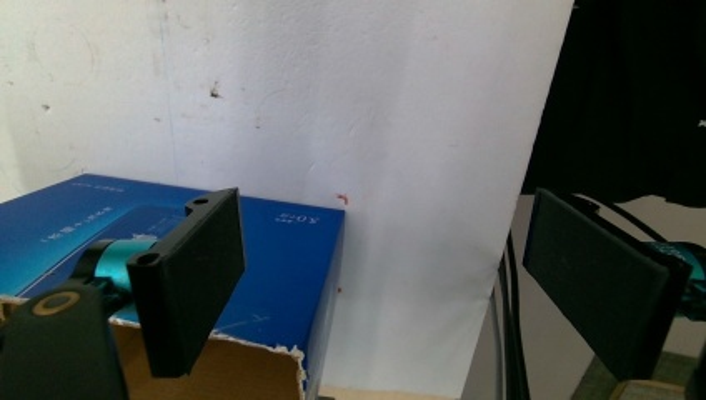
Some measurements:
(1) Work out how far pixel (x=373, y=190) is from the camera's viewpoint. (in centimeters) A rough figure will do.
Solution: 31cm from the camera.
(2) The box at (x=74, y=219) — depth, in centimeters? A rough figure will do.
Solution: Roughly 25cm from the viewpoint.
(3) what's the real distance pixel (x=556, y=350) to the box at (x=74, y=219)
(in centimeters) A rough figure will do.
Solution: Best guess: 141cm.
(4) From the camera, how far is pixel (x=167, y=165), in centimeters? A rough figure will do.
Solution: Close to 32cm.
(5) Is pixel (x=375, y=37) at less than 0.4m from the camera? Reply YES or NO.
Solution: YES
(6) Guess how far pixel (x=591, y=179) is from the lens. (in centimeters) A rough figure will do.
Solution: Maybe 36cm.
